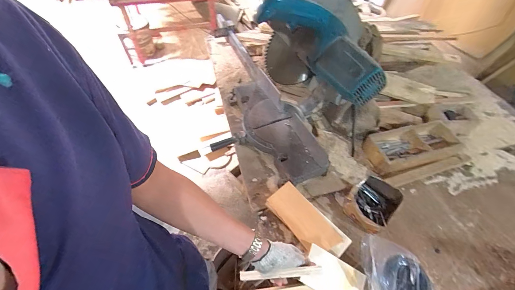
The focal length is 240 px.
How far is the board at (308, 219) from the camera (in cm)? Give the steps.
Edge pixels: (274, 192), (341, 256)
Actual size ~ 25.2 cm
Apparent size = sqrt((341 - 274)**2 + (256 - 192)**2) = 93 px
Distance from the camera = focal length * actual size / apparent size = 240 * 25.2 / 93 = 65.0 cm
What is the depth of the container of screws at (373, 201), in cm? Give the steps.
Edge pixels: (385, 181), (357, 225)
Actual size ~ 14.8 cm
Apparent size = sqrt((385 - 357)**2 + (225 - 181)**2) = 52 px
Distance from the camera = focal length * actual size / apparent size = 240 * 14.8 / 52 = 68.3 cm
